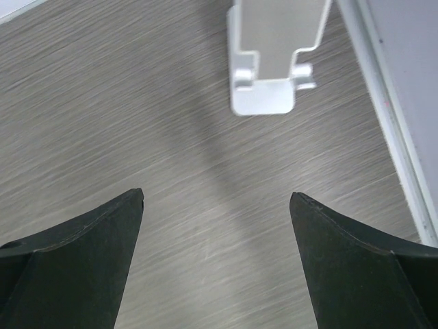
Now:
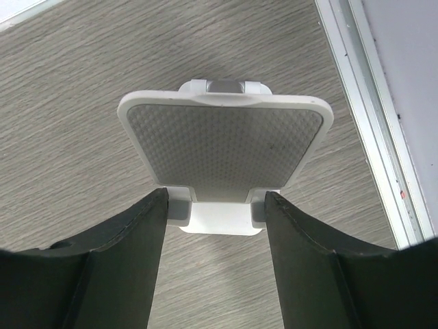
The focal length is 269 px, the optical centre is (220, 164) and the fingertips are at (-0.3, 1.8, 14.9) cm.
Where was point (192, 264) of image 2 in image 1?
[236, 142]
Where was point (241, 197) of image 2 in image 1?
[284, 72]
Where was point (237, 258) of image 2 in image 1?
[268, 136]
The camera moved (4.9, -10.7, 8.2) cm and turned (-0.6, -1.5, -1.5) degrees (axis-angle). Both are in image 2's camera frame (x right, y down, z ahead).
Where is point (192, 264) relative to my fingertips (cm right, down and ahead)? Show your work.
Match in image 1: (236, 142)
Lens distortion: small
Without the rotation = (236, 142) rotated by (0.6, 1.5, 1.5) degrees = (244, 140)
Parallax in y = 140 - 264 = -124 px
Pixels from centre = 140 - 164 = -24 px
Depth = (focal length × move down - pixels from centre × move ahead) / parallax = (269 × (-10.7) - (-24) × 8.2) / (-124) = (-2878.3 - (-196.8)) / (-124) = -2681.5 / (-124) = 21.6 cm
Right of the camera = (x - centre x) × depth / focal length = (192 - 220) × 21.6 / 269 = -2.2 cm
Down from the camera = (y - centre y) × depth / focal length = (264 - 164) × 21.6 / 269 = 8.0 cm
From the fingertips = (right, down, depth) - fingertips = (-2.2, 8.0, 21.6) - (-0.3, 1.8, 14.9) = (-1.9, 6.2, 6.7) cm
Between the fingers? no
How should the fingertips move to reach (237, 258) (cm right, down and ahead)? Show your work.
Match in image 1: (268, 136)
Lens distortion: small
Without the rotation = (268, 136) rotated by (0.6, 1.5, 1.5) degrees = (276, 134)
Parallax in y = 134 - 258 = -124 px
Pixels from centre = 134 - 164 = -30 px
Depth = (focal length × move down - pixels from centre × move ahead) / parallax = (269 × (-10.7) - (-30) × 8.2) / (-124) = (-2878.3 - (-246)) / (-124) = -2632.3 / (-124) = 21.2 cm
Right of the camera = (x - centre x) × depth / focal length = (237 - 220) × 21.2 / 269 = 1.3 cm
Down from the camera = (y - centre y) × depth / focal length = (258 - 164) × 21.2 / 269 = 7.4 cm
From the fingertips = (right, down, depth) - fingertips = (1.3, 7.4, 21.2) - (-0.3, 1.8, 14.9) = (1.6, 5.6, 6.3) cm
Between the fingers? no
